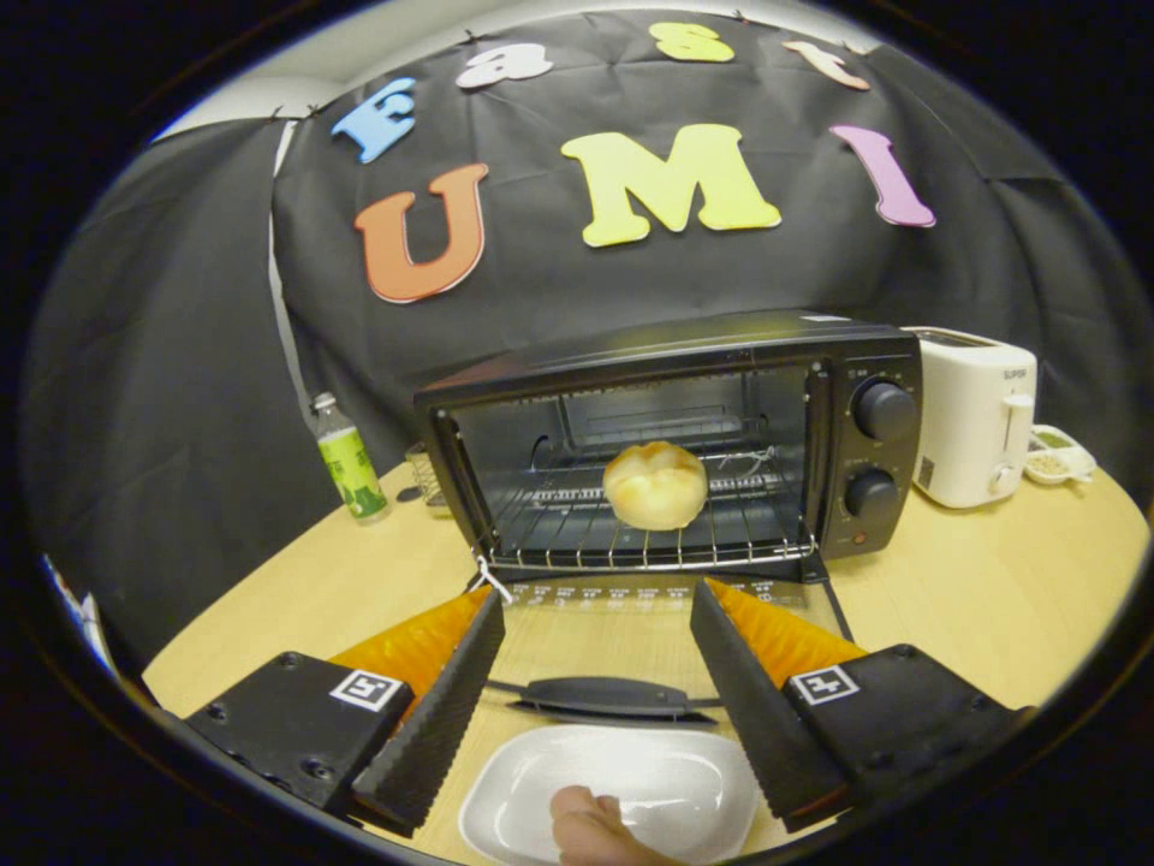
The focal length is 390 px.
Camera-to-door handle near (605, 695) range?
15.2 cm

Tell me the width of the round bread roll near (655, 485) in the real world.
6.3 cm

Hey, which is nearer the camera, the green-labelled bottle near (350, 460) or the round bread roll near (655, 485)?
The round bread roll

